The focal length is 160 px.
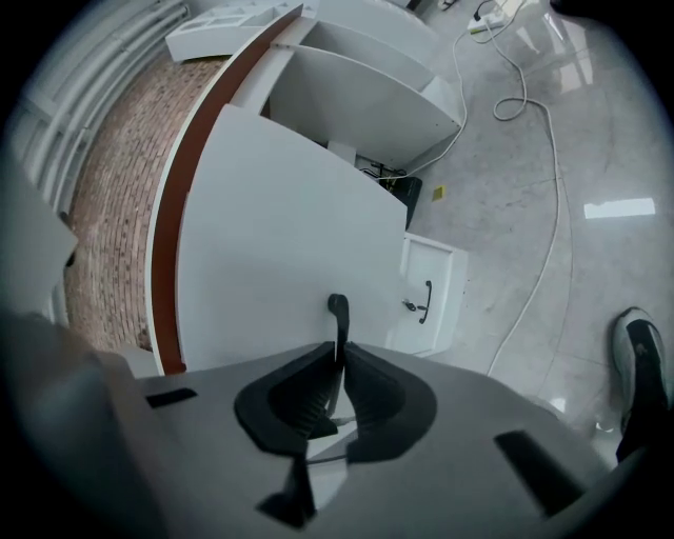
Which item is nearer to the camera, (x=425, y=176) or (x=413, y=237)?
(x=413, y=237)

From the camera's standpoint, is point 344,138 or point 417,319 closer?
point 417,319

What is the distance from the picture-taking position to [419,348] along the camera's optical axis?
39.6cm

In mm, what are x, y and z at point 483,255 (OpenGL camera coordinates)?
(425, 31, -369)

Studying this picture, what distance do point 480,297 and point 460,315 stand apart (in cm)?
8.5

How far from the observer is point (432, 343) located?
0.409 m

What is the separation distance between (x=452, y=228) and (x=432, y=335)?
362mm

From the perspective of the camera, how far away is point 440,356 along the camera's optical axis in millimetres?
441

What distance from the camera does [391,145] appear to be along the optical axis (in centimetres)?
62.3

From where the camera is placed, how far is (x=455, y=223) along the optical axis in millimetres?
468

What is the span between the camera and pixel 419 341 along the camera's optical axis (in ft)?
1.288

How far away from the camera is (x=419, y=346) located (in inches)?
15.56

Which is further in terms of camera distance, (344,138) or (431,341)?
(344,138)

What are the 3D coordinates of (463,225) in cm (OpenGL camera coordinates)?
(41.2, 13.2, -43.6)

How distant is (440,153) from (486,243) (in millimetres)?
434

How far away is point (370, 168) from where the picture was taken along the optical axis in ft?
2.568

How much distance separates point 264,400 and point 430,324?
18.40 inches
